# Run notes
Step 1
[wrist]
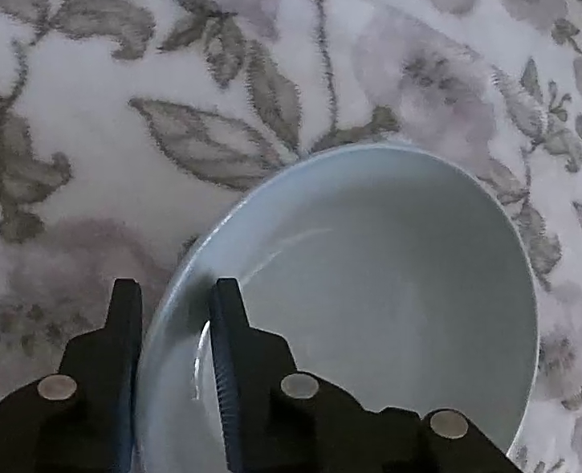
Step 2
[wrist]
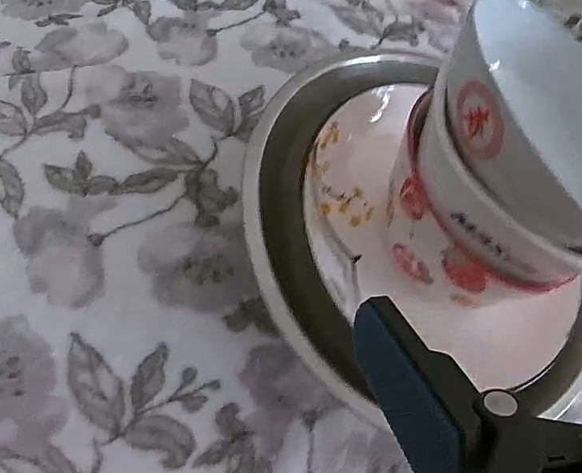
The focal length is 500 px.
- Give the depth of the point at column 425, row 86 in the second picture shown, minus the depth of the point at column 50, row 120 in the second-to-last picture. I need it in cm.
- 15.4 centimetres.
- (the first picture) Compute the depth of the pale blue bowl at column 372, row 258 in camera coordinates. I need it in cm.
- Approximately 15.0 centimetres.
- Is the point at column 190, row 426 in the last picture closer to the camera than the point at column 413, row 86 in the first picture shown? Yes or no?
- No.
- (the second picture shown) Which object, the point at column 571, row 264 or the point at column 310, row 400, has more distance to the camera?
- The point at column 310, row 400.
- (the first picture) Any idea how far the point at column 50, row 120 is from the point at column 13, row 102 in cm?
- Approximately 1.4 centimetres.
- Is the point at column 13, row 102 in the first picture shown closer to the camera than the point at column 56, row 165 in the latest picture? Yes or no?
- Yes.
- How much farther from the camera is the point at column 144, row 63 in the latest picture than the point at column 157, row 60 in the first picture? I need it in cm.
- 17.0 centimetres.
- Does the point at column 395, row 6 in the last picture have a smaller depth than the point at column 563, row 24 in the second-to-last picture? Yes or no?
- No.
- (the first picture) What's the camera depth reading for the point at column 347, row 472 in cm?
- Approximately 6.3 centimetres.
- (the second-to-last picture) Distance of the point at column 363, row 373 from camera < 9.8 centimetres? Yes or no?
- No.
